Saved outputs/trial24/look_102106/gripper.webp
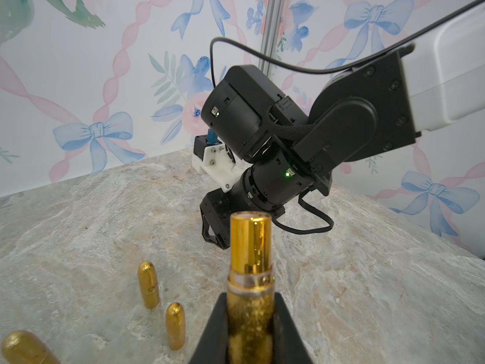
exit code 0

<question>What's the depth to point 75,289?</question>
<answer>0.270 m.</answer>
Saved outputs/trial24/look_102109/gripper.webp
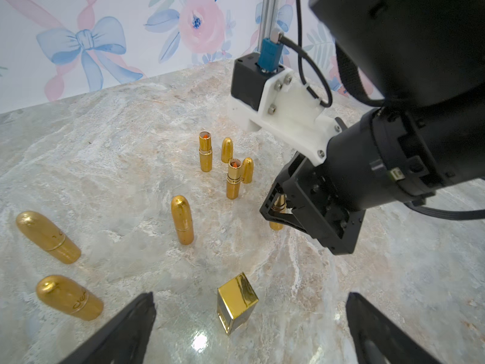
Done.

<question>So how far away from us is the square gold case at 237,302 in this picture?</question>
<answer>0.144 m.</answer>
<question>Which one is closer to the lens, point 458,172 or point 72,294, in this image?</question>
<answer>Point 458,172.</answer>
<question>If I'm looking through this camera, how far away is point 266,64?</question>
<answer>0.142 m.</answer>
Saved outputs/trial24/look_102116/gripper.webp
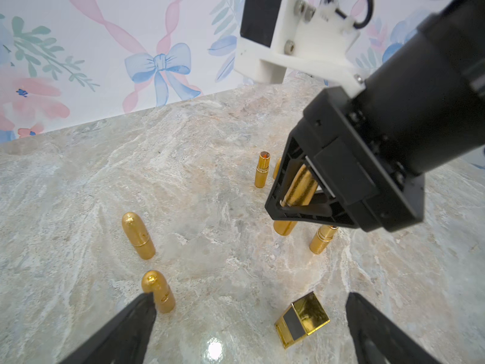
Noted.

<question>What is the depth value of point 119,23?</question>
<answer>0.385 m.</answer>
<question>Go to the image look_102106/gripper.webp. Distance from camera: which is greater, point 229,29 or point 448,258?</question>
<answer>Point 229,29.</answer>
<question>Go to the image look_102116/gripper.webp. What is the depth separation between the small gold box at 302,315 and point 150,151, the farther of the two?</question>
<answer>0.226 m.</answer>
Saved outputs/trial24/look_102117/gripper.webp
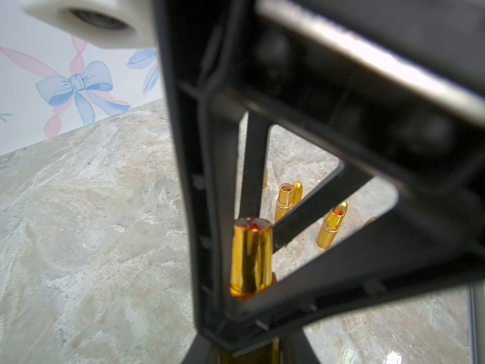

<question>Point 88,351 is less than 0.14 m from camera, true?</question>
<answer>No.</answer>
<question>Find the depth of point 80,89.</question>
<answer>0.481 m.</answer>
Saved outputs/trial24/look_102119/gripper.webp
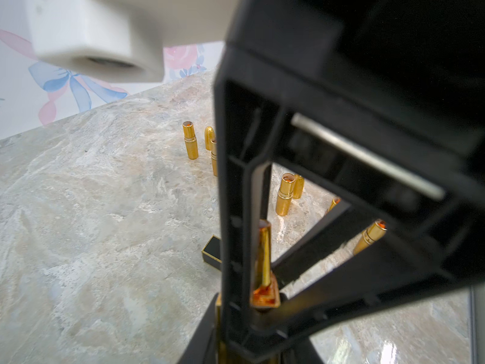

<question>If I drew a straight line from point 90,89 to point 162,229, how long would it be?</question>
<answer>0.427 m.</answer>
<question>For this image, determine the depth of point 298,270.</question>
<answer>0.091 m.</answer>
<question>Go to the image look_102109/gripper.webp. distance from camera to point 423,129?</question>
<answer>0.097 m.</answer>
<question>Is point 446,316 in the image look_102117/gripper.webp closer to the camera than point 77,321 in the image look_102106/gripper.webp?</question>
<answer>Yes.</answer>
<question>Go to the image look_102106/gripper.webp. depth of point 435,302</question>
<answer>0.320 m.</answer>
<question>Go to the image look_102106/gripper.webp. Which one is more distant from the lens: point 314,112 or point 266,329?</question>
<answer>Point 314,112.</answer>
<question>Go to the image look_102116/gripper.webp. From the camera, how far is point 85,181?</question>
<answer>0.326 m.</answer>
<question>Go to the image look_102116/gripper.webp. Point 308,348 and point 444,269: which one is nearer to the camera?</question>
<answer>Point 308,348.</answer>
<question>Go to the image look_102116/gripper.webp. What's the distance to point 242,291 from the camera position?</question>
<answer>0.237 m.</answer>
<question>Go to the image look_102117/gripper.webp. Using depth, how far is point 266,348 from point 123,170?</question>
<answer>0.390 m.</answer>
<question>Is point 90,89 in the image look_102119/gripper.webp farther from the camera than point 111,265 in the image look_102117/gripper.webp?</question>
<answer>Yes.</answer>
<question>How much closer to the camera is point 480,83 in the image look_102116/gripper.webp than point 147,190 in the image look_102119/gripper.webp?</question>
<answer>0.247 m.</answer>
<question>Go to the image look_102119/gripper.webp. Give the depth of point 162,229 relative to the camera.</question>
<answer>0.267 m.</answer>
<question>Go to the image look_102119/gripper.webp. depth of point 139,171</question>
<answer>0.345 m.</answer>
